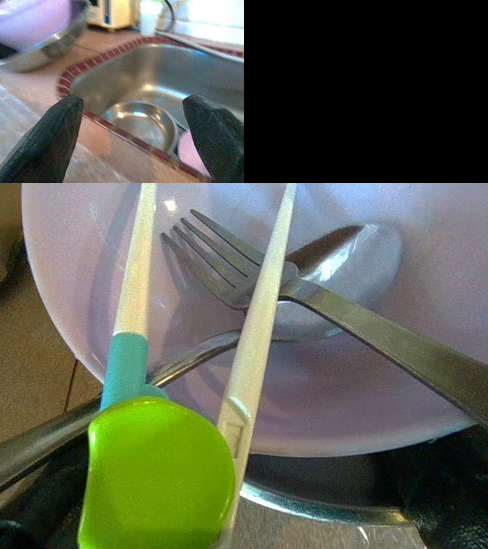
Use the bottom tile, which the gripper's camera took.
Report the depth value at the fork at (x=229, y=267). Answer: Around 10.8 cm
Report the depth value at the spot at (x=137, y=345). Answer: Around 6.6 cm
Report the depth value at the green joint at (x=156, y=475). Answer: Around 4.9 cm
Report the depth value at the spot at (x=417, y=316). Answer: Around 9.9 cm
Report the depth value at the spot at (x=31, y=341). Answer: Around 17.4 cm
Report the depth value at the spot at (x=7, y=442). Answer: Around 6.7 cm
